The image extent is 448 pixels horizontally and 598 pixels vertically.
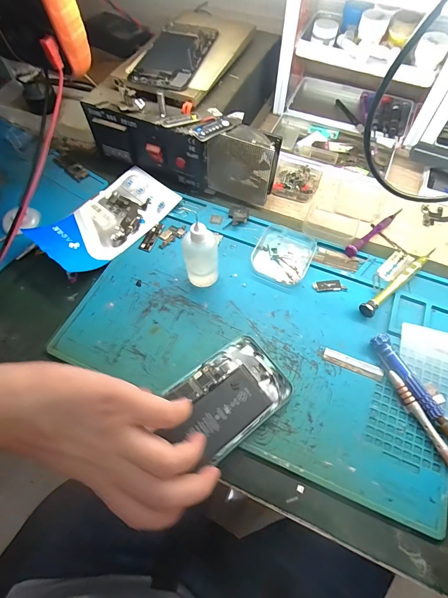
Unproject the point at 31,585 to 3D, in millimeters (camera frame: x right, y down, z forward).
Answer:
(-240, 357, 392)

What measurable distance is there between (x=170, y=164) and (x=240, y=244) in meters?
0.131

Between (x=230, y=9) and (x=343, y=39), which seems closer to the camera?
(x=343, y=39)

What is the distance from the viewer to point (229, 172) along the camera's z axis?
1.242 feet

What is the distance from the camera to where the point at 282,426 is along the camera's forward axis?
0.279 metres

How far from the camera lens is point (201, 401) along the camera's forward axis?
0.909 feet

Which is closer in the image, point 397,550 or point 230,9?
point 397,550

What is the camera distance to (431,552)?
0.765ft

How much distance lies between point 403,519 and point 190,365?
0.210 metres

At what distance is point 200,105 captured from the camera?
1.185ft

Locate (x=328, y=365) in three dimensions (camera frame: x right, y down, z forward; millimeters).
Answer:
(101, 65, 306)

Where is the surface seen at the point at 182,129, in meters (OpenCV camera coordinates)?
(-0.045, -0.184, 0.342)

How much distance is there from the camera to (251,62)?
1.342 ft

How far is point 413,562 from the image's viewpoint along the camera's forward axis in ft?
0.763

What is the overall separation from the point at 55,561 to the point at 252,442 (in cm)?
35.1

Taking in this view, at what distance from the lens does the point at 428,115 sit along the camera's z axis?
0.413 m

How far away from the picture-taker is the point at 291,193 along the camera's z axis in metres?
0.411

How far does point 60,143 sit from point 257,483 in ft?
1.592

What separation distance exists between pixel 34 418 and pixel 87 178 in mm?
326

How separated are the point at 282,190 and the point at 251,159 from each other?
7.8 centimetres

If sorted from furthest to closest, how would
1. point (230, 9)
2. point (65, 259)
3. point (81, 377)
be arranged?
point (230, 9) → point (65, 259) → point (81, 377)

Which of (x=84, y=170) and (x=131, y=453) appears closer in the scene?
(x=131, y=453)

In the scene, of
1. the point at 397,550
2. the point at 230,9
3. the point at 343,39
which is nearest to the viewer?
the point at 397,550
